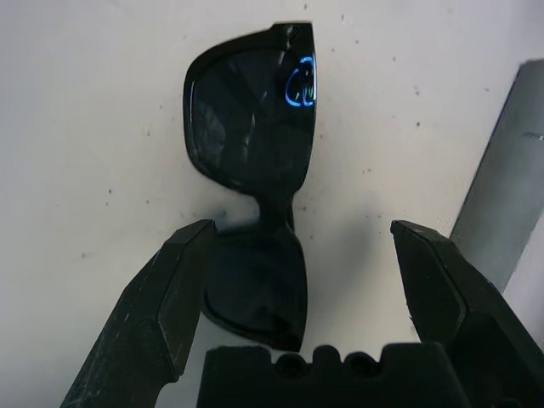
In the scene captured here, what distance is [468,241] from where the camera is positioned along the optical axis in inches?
7.23

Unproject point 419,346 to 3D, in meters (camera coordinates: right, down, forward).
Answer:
(0.028, 0.027, 0.062)

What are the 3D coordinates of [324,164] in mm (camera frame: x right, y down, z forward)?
(26, -19, 158)

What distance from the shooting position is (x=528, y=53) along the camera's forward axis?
161 millimetres

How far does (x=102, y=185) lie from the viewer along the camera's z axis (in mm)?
140

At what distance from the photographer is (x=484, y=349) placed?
7.5cm

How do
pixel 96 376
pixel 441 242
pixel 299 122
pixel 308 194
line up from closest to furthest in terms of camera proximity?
pixel 96 376, pixel 441 242, pixel 299 122, pixel 308 194

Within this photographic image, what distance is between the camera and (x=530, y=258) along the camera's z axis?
203 mm

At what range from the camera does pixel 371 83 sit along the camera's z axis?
14.9cm

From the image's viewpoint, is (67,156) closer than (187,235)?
No

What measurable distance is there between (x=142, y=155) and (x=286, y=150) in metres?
0.060

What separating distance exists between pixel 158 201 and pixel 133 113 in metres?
0.038

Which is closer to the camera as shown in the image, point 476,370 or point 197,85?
point 476,370

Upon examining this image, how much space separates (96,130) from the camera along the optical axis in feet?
0.435

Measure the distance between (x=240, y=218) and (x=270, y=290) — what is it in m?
0.038

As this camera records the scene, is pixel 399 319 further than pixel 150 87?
Yes

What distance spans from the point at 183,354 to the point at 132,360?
2.2 cm

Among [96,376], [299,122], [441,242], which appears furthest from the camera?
[299,122]

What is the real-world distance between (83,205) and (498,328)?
148mm

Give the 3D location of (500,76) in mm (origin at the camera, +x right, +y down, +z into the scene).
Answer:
(113, -63, 161)

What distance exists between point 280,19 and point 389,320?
0.173 metres

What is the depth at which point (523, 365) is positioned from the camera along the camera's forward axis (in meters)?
0.064

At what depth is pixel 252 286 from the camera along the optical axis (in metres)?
0.159
